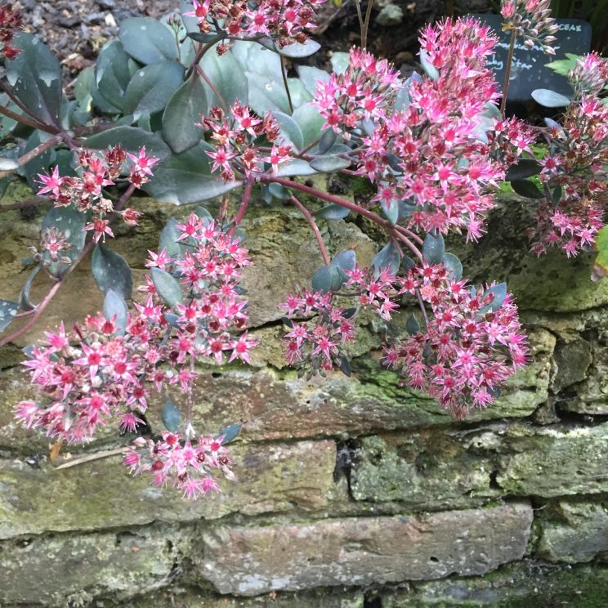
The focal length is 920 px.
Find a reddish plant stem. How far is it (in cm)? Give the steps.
Pixel: (346, 206)
Opposite edges: (262, 175), (421, 253)
Size in the image = sqrt((421 - 262)^2 + (253 - 175)^2) = 177 px
Physical size: about 8.2 cm
Distance from the camera = focal length * physical size / size in the image = 920 * 8.2 / 177 = 42.6 cm
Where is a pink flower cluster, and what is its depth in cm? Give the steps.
Pixel: (149, 358)
Opposite edges: (75, 441), (239, 243)
Size in the image = sqrt((239 - 75)^2 + (441 - 243)^2) = 257 px
Physical size: about 10.4 cm
Distance from the camera = focal length * physical size / size in the image = 920 * 10.4 / 257 = 37.2 cm
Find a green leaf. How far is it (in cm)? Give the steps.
Pixel: (186, 178)
Opposite edges: (144, 185), (240, 181)
Size in the image = sqrt((240 - 144)^2 + (185 - 181)^2) = 96 px
Physical size: about 4.4 cm
Distance from the camera = focal length * physical size / size in the image = 920 * 4.4 / 96 = 42.2 cm
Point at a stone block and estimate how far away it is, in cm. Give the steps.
Pixel: (361, 549)
Opposite edges: (194, 564), (528, 534)
Size in the image = sqrt((528 - 194)^2 + (564 - 534)^2) = 335 px
Physical size: about 19.6 cm
Distance from the camera = focal length * physical size / size in the image = 920 * 19.6 / 335 = 53.8 cm
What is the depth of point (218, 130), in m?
0.382
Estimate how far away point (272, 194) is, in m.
0.454
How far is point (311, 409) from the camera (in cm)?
49.6
